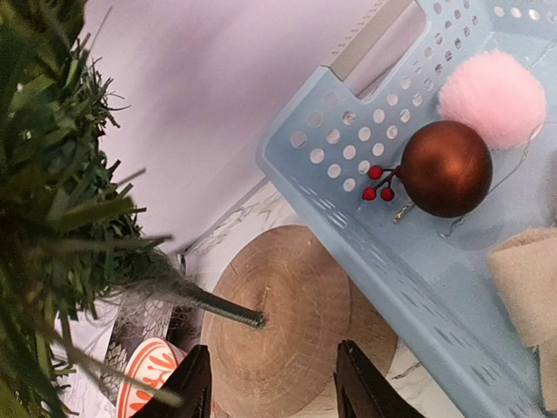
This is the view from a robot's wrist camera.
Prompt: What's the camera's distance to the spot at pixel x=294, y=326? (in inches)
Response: Looks like 5.2 inches.

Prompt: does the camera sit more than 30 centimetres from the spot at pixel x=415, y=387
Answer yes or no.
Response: No.

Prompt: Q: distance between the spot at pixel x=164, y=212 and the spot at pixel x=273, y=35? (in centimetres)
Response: About 24.2 centimetres apart.

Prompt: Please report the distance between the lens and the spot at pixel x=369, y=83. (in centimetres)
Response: The camera is 25.9 centimetres from the spot at pixel x=369, y=83.

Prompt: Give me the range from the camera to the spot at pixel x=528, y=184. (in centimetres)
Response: It's 11.5 centimetres away.

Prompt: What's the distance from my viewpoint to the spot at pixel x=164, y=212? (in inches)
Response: About 14.2 inches from the camera.

